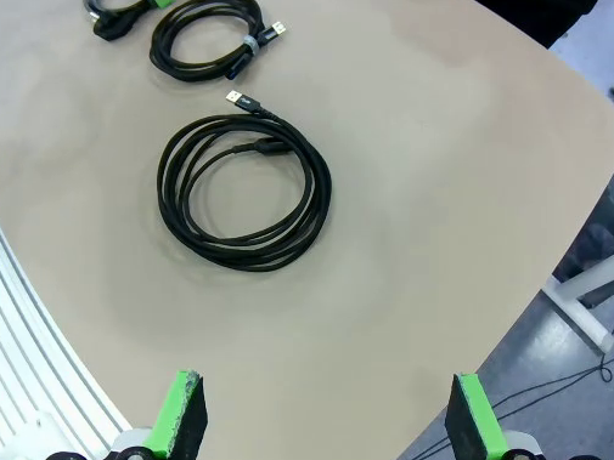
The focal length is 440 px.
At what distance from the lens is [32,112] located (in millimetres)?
462

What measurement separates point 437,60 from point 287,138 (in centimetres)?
19.6

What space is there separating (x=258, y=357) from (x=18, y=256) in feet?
0.92

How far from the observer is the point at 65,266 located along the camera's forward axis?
38.7 cm

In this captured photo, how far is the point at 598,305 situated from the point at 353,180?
1241mm

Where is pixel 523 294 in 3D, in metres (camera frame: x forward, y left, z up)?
(0.352, -0.191, -0.055)

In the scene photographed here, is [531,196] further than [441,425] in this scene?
No

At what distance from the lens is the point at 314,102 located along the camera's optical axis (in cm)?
43.0

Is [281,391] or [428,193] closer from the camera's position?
[281,391]

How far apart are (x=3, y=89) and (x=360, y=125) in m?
0.49

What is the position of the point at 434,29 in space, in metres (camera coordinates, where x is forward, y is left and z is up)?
(0.460, -0.147, 0.235)

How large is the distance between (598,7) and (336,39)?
2105mm

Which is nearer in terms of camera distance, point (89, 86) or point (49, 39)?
point (89, 86)

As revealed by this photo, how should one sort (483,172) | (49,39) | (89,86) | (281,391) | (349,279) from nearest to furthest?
(281,391) < (349,279) < (483,172) < (89,86) < (49,39)

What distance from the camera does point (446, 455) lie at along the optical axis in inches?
43.68

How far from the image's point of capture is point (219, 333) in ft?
1.17

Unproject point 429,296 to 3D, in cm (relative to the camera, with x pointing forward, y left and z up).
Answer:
(35.7, -10.4, -5.6)

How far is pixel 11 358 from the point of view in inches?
19.77

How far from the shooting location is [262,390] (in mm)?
338

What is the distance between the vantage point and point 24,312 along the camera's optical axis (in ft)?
1.72

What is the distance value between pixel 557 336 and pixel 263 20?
1.25 meters

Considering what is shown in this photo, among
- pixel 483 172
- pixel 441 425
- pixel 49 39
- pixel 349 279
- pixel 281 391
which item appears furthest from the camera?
pixel 441 425

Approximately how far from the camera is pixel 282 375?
1.122ft
